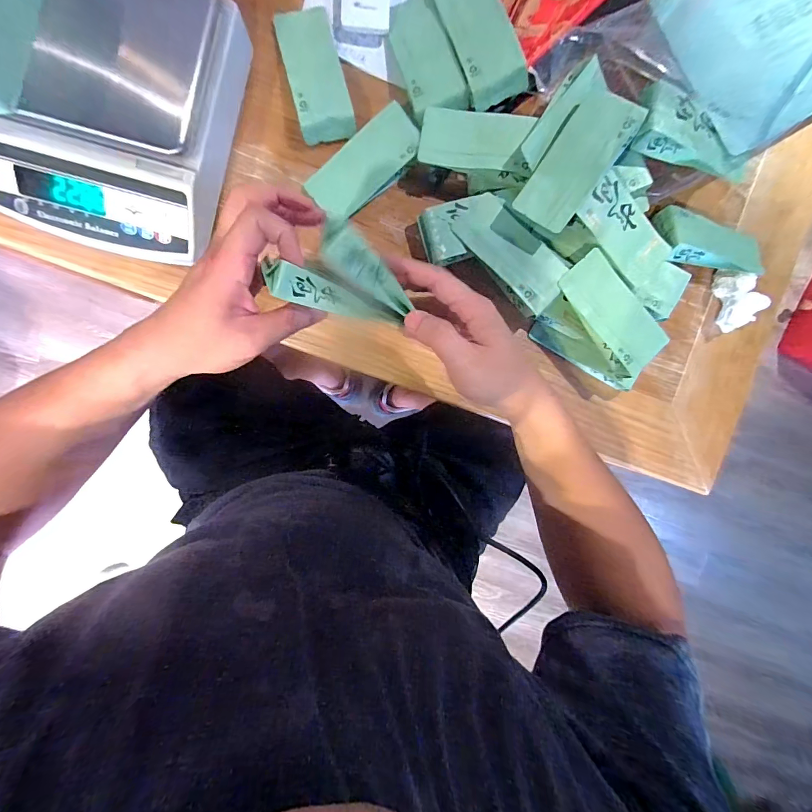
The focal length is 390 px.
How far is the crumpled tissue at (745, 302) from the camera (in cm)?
46.0
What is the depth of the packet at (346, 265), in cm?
27.6
